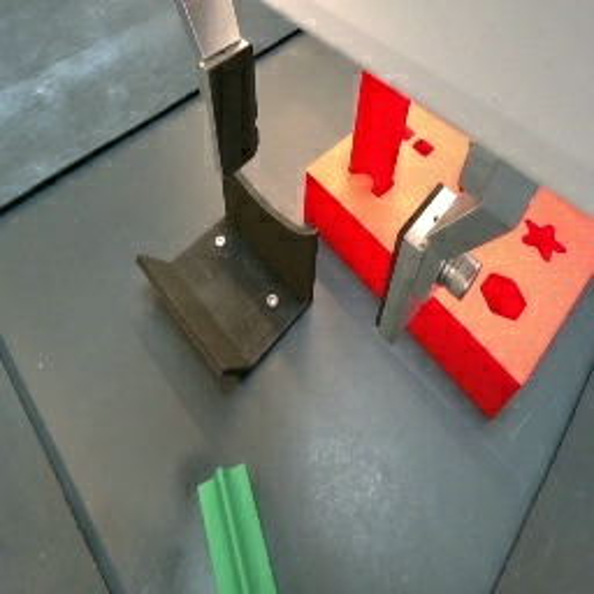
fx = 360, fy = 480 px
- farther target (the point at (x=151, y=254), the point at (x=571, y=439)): the point at (x=151, y=254)
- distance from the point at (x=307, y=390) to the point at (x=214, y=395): 7.8 cm
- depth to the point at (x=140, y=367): 31.1 cm
